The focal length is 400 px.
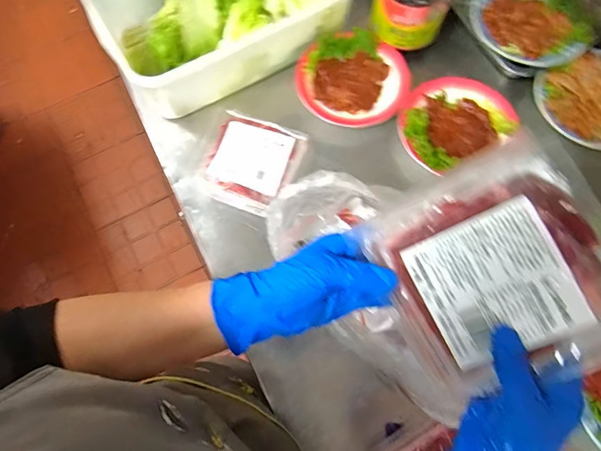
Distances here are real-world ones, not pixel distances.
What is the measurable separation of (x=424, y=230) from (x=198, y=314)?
0.192 m

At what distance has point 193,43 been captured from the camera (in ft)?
2.116

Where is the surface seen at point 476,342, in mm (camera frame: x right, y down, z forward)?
(136, 90, 313)

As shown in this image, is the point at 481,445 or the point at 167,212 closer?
the point at 481,445

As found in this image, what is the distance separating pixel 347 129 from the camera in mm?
622

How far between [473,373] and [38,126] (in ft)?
5.276

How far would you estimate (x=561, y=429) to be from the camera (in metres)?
0.279

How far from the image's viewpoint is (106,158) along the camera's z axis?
1383mm

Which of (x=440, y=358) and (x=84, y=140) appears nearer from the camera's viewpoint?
(x=440, y=358)

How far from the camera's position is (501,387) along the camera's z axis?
302 mm

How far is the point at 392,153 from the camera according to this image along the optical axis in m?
0.606

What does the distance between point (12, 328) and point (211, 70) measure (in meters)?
0.400

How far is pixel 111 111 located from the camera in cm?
143.8

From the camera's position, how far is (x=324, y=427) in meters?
0.485

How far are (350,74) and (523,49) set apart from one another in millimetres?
257

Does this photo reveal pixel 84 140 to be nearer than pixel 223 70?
No

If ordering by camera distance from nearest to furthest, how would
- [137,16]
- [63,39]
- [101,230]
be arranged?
[137,16]
[101,230]
[63,39]

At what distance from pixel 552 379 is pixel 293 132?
17.41 inches

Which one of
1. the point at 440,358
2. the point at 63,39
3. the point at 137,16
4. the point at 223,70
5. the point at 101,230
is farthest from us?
the point at 63,39

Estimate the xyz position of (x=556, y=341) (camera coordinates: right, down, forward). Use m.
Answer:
(0.184, 0.084, 0.294)

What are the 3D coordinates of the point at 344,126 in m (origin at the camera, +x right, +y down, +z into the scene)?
(0.066, -0.151, 0.610)

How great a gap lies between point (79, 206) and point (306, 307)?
1262 mm

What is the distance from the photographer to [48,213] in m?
1.305
